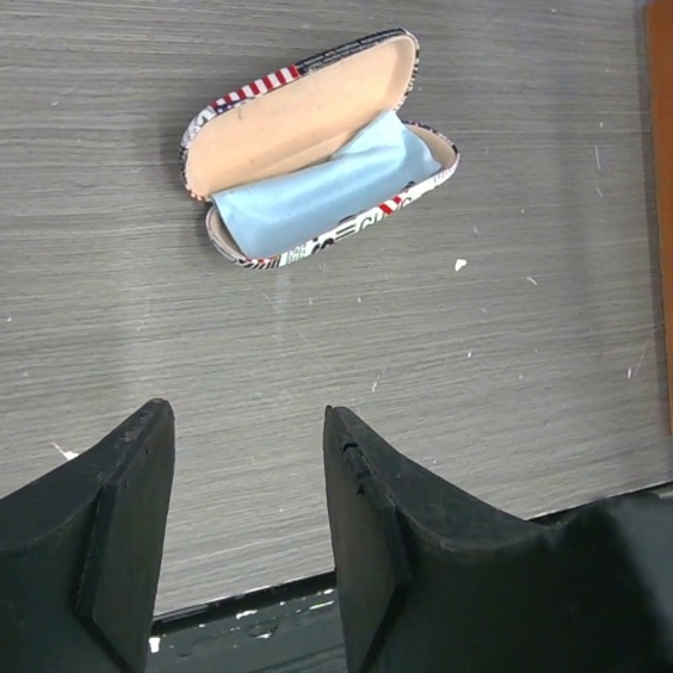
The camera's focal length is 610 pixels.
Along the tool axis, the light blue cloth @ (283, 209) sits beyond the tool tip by 198 mm.
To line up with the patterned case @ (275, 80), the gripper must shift right.
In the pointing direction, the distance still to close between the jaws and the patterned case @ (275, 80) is 219 mm.
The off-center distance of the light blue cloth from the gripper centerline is 18 mm right.
